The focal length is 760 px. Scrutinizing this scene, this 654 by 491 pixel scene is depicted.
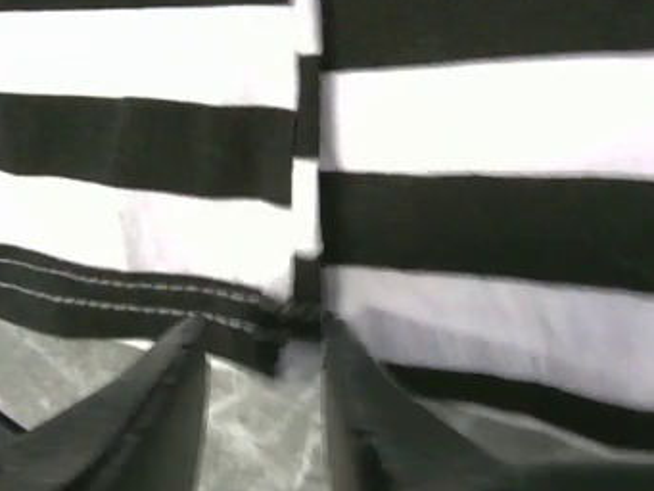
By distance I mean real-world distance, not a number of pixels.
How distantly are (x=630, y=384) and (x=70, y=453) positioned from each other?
96 millimetres

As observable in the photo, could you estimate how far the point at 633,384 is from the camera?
133 mm

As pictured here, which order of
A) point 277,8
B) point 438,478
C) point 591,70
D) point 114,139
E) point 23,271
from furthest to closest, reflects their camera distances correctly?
1. point 23,271
2. point 114,139
3. point 277,8
4. point 591,70
5. point 438,478

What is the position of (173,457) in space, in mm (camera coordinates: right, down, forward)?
(-21, 29, 104)

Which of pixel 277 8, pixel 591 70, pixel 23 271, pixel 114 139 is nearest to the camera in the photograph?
pixel 591 70

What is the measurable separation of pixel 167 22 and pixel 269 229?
4.8 cm

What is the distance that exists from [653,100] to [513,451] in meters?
0.07

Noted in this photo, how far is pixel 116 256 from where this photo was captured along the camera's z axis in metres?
0.18

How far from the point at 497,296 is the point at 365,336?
31mm

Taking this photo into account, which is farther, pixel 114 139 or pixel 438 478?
pixel 114 139

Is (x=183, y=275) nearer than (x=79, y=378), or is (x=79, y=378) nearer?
(x=183, y=275)

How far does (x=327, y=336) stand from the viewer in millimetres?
135

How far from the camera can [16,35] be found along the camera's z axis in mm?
179

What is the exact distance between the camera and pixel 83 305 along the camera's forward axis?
7.80 inches

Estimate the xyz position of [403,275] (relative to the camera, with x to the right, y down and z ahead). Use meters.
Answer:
(0.015, 0.006, 0.149)

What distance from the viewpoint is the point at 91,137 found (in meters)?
0.18

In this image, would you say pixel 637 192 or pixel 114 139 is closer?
pixel 637 192

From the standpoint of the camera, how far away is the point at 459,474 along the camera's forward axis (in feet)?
0.25

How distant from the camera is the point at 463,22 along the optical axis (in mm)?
126

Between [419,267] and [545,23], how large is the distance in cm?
5.0

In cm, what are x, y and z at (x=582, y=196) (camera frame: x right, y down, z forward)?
(4.2, -0.8, 12.7)

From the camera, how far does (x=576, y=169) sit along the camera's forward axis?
0.13 m

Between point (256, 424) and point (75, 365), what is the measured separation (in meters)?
0.06
